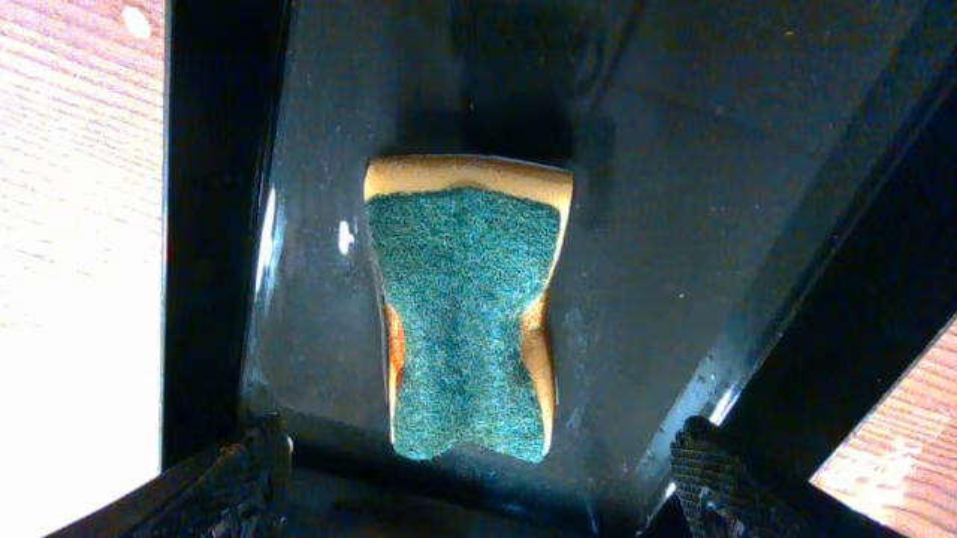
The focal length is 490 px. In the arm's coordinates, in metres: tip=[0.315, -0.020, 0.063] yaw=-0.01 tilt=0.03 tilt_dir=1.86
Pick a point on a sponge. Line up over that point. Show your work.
Sponge: pixel (467, 215)
Where the gripper would land: (489, 330)
Offset right in the image: about -0.005 m
Offset up in the image: about 0.032 m
Image right, in the arm's axes = (cos(yaw), sin(yaw)) = (cos(-0.01), sin(-0.01)) = (1.000, -0.010)
Image up, in the arm's axes = (-sin(yaw), cos(yaw)) = (0.010, 1.000)
Move = offset right * image right + offset up * image up = -0.005 * (1.000, -0.010) + 0.032 * (0.010, 1.000) = (-0.005, 0.032) m
Target = tip + move = (0.315, -0.020) + (-0.005, 0.032) = (0.310, 0.012) m
Length of the move = sqrt((-0.005)^2 + 0.032^2) = 0.032 m
Lined up before the move (within 0.02 m)? 0.032 >= 0.02, so no
